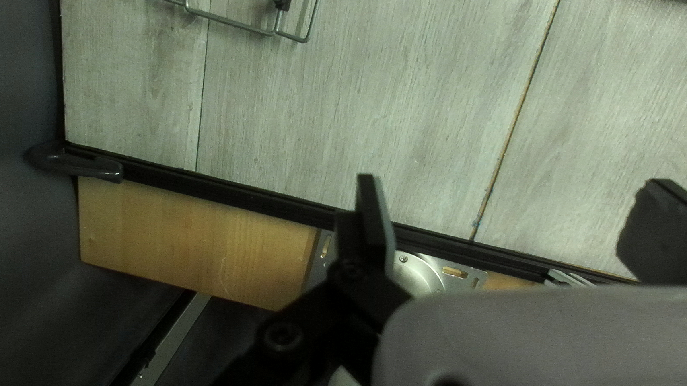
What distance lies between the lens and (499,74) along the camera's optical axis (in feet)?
1.328

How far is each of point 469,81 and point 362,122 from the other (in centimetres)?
10.7

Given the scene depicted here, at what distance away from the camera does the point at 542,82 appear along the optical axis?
403mm

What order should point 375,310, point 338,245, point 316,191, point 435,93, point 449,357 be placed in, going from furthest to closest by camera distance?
point 316,191 > point 435,93 > point 338,245 > point 375,310 > point 449,357

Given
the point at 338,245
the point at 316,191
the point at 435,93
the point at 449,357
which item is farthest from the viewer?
the point at 316,191

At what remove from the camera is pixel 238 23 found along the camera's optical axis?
414 millimetres

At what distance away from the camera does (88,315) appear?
554 millimetres

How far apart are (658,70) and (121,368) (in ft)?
2.402

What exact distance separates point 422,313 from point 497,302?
1.4 cm

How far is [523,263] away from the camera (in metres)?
0.458

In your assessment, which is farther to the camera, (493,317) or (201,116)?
(201,116)

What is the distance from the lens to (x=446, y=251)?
466 mm

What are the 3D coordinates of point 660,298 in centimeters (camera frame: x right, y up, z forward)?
(5.8, -1.9, 8.1)

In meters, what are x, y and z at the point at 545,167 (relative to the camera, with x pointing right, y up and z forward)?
(0.196, 0.025, 0.430)

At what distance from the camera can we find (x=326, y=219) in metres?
0.469

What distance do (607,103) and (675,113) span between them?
5.8 centimetres

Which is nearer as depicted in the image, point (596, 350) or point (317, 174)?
point (596, 350)

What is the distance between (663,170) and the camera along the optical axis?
16.44 inches

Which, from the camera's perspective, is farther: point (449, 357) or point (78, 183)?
point (78, 183)

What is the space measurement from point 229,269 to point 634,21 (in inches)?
18.64

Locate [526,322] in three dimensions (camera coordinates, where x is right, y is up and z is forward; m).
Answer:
(0.031, -0.022, 0.076)

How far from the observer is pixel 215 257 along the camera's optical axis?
1.689ft

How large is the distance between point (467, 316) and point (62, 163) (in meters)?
0.509
